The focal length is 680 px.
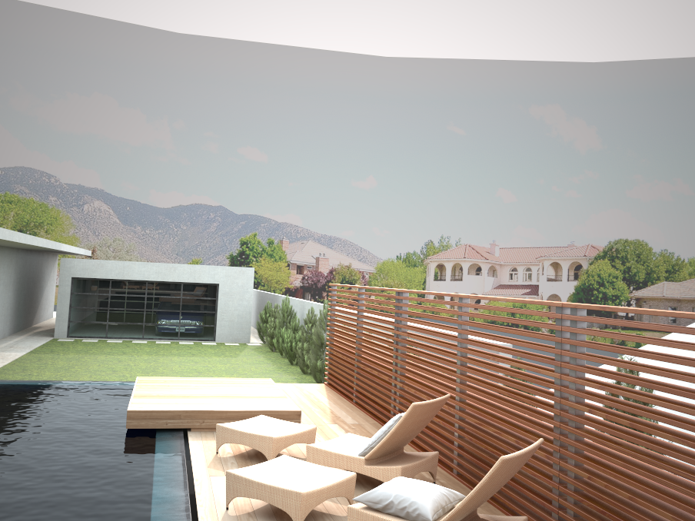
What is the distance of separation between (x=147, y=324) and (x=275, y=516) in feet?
66.6

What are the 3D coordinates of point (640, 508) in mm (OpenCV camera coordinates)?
(1772, 1495, 4244)

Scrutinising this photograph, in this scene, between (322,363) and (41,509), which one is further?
(322,363)

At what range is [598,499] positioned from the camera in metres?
4.67

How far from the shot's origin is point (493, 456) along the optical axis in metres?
6.03

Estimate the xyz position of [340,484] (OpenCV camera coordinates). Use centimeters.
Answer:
(-5, 173, 537)

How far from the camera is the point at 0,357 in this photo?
58.1ft

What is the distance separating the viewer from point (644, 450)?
4.24 meters

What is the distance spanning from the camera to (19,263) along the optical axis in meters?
24.2

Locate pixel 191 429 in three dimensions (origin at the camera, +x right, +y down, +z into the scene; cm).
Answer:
(-179, 195, 794)

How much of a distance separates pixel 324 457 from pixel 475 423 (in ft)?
4.60

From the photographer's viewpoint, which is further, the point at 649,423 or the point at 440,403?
the point at 440,403

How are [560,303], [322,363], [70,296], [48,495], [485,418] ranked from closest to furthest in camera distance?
1. [560,303]
2. [48,495]
3. [485,418]
4. [322,363]
5. [70,296]

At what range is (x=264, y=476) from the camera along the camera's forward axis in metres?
5.40

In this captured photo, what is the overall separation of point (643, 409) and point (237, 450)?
4334 mm

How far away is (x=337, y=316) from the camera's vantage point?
1129 centimetres

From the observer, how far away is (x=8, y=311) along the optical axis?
2306cm

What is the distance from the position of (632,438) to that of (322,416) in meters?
5.45

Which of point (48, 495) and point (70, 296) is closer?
point (48, 495)

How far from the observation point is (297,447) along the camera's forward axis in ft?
24.5

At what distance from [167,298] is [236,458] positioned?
18.6m

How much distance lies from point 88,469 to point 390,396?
384 centimetres

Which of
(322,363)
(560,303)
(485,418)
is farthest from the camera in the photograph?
(322,363)
